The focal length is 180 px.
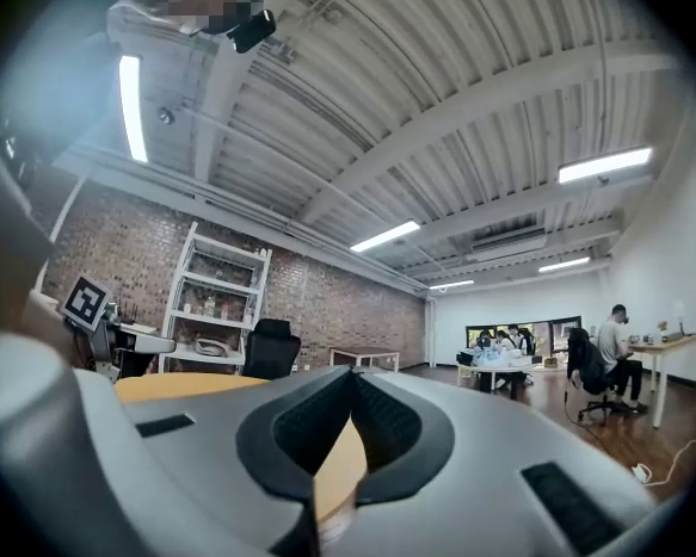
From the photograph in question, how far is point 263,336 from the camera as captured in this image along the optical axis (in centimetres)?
143.8

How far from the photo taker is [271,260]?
2.755 meters

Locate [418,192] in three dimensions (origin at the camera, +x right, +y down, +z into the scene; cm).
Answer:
(92.8, -113.5, 217.3)

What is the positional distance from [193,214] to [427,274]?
491.9 cm

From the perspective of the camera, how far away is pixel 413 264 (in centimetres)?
448.4

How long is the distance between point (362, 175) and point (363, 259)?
6.392ft

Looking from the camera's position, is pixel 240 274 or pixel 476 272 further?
pixel 476 272

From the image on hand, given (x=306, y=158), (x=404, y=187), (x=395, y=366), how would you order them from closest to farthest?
(x=306, y=158)
(x=404, y=187)
(x=395, y=366)

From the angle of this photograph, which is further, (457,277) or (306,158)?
(457,277)

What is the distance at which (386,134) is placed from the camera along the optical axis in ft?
4.826

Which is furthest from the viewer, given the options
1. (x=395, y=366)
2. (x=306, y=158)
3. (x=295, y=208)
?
(x=395, y=366)

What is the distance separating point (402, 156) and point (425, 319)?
5.128 m

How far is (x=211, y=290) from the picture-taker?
2.093 meters

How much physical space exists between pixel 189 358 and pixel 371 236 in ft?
8.205

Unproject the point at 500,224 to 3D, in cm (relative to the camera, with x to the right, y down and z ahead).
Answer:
(259.7, -91.6, 247.9)

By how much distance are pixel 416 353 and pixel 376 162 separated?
5040mm

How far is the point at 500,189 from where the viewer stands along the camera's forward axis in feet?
5.925

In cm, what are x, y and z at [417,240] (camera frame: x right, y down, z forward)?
(116.4, -64.4, 290.4)

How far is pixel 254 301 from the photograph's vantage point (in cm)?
241.5

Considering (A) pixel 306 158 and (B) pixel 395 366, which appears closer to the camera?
(A) pixel 306 158

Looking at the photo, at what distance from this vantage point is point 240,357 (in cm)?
183.2

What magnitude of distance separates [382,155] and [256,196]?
1965 mm

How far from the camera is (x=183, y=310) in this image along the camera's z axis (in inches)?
71.23
